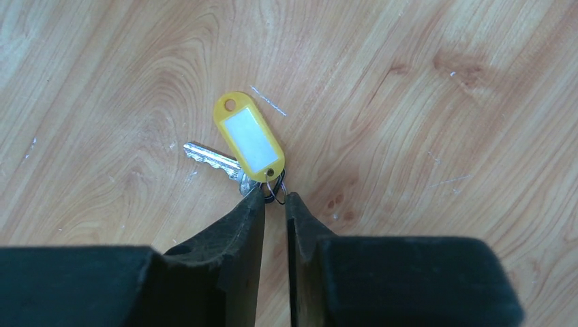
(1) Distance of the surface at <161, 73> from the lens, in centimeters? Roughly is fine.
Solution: That's 15cm.
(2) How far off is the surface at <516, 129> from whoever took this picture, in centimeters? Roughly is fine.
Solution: Around 15cm.
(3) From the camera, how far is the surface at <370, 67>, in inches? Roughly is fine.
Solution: About 6in.
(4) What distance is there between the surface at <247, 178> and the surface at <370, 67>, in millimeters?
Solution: About 83mm apart.
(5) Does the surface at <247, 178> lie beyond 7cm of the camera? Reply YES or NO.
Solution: YES
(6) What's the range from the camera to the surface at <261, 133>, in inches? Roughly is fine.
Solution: Roughly 6in.
